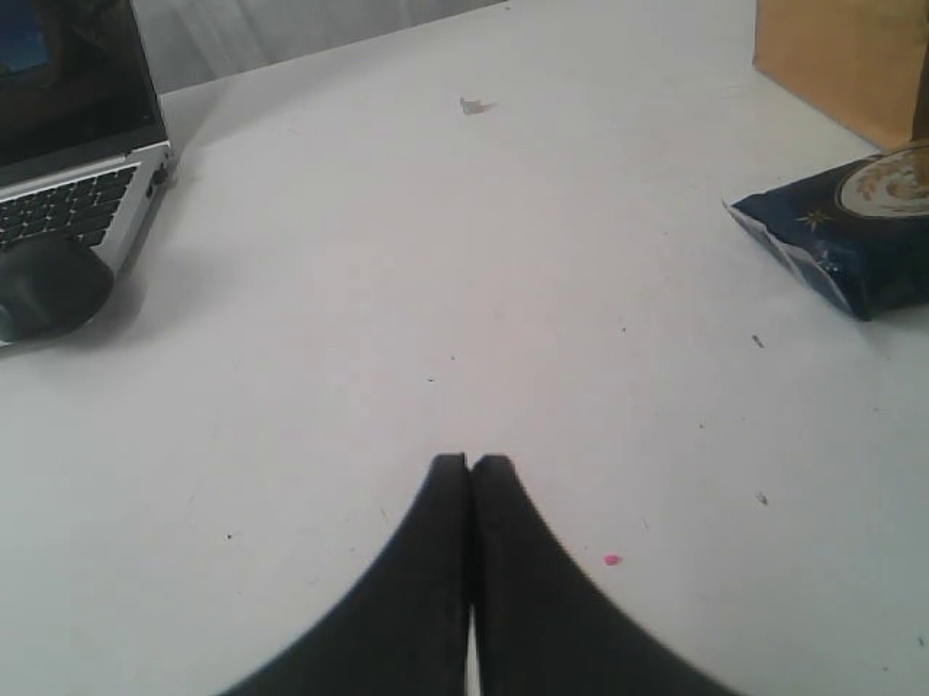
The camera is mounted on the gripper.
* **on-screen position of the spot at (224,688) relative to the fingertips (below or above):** below
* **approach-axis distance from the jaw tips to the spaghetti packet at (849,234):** 18.9 cm
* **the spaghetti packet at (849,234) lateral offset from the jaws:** right by 15.8 cm
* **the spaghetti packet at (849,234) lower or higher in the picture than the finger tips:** higher
